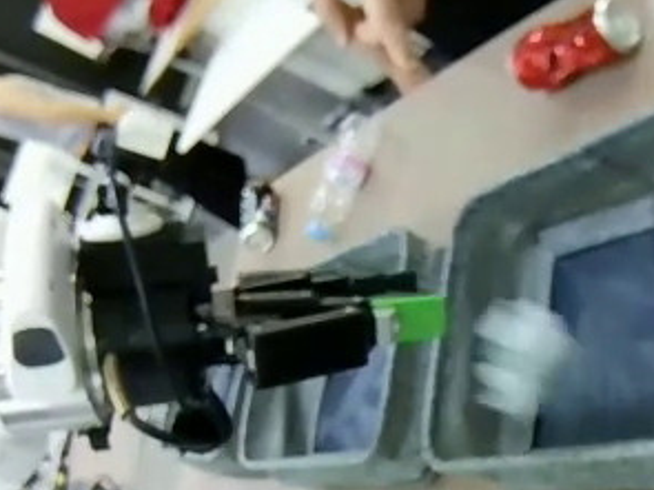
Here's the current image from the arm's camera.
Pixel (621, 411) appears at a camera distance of 518 mm.
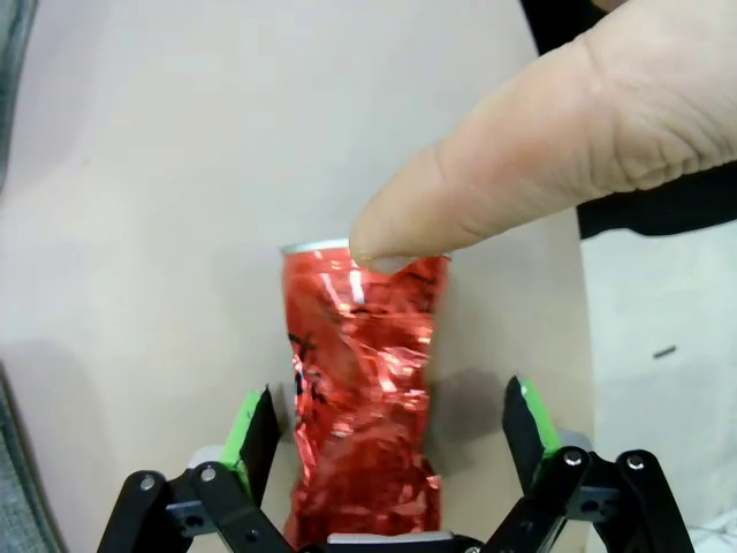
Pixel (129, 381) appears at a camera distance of 152 mm.
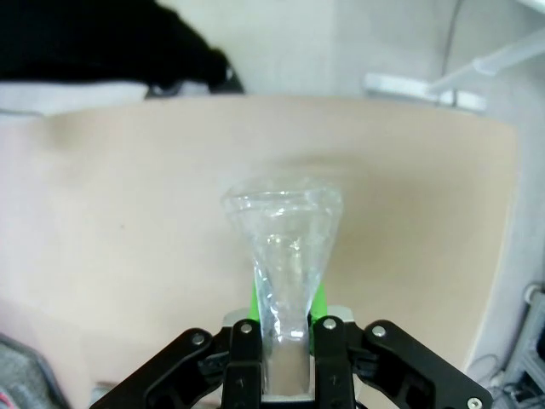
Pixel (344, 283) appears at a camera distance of 218 mm.
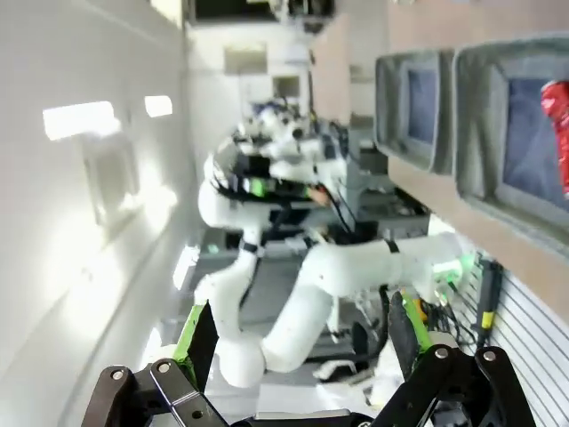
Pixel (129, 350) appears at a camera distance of 2730 mm.
